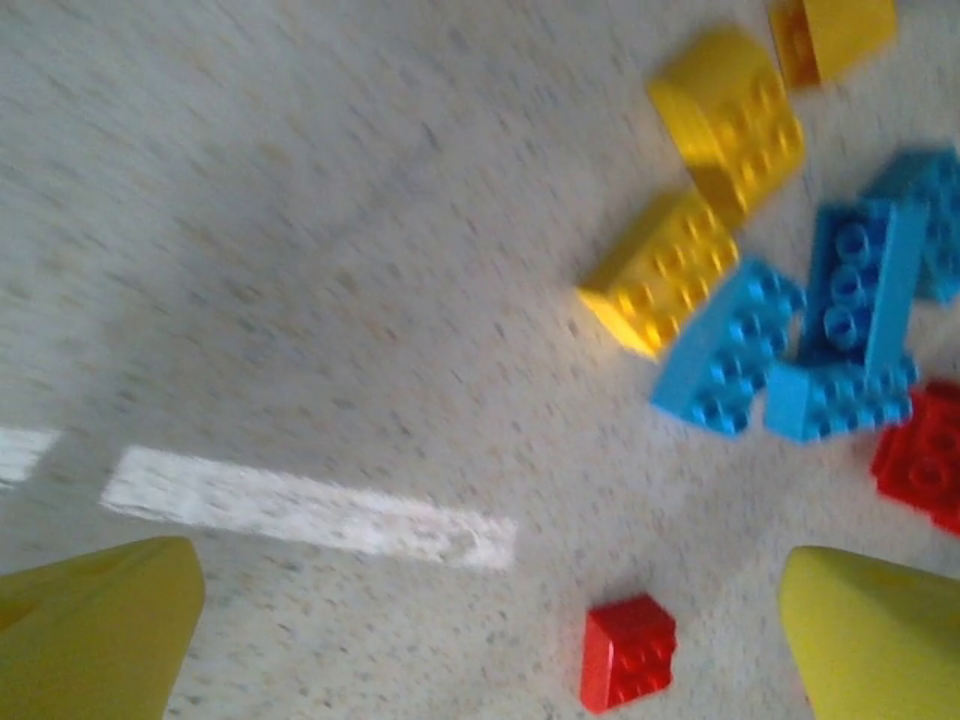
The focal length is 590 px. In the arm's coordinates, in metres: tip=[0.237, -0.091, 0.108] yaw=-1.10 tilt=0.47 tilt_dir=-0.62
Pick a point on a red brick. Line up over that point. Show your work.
Red brick: pixel (627, 651)
Where the gripper would land: (357, 393)
Error right in the image ≈ 0.095 m
Error up in the image ≈ -0.111 m
Image right, in the arm's axes = (cos(yaw), sin(yaw)) = (cos(-1.10), sin(-1.10)) = (0.454, -0.891)
Image up, in the arm's axes = (-sin(yaw), cos(yaw)) = (0.891, 0.454)
Move = error right · image right + error up · image up = 0.095 · (0.454, -0.891) + (-0.111) · (0.891, 0.454) = (-0.056, -0.135) m
Target = tip + move = (0.237, -0.091) + (-0.056, -0.135) = (0.181, -0.226) m
Length of the move = √((-0.056)² + (-0.135)²) = 0.146 m
Lined up already (within 0.02 m)? 0.146 ≥ 0.02, so no
